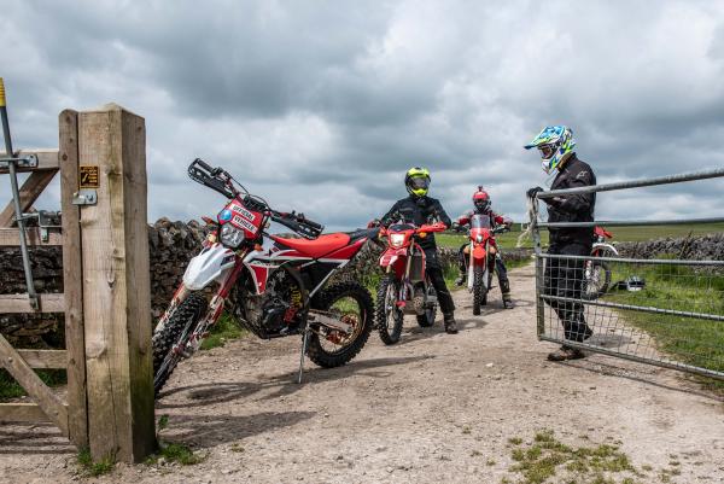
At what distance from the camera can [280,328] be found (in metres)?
5.43

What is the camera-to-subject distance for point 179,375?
240 inches

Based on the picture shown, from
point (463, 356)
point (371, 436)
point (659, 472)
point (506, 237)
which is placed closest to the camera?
point (659, 472)

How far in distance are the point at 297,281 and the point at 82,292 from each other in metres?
2.35

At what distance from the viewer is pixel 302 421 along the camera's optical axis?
438 cm

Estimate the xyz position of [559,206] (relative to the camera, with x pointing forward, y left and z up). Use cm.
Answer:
(601, -196, 35)

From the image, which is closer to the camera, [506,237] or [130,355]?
[130,355]

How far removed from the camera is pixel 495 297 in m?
12.8

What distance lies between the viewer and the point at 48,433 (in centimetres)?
418

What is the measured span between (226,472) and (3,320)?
3.66 meters

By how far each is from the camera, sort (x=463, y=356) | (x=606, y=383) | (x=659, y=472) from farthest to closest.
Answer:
(x=463, y=356) → (x=606, y=383) → (x=659, y=472)

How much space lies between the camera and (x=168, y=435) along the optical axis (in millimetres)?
4105

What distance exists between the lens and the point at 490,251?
403 inches

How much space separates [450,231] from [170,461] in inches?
242

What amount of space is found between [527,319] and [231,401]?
18.1 feet

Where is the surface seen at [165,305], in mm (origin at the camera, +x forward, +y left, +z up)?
(8391, 2714, -885)

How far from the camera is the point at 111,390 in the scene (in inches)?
138

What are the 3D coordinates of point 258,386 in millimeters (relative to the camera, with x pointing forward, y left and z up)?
(5547, 944, -1325)

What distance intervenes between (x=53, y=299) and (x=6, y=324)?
2764 mm

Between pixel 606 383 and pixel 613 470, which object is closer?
pixel 613 470

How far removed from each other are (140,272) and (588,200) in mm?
4247

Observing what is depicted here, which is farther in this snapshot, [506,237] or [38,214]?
[506,237]

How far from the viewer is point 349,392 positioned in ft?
16.7
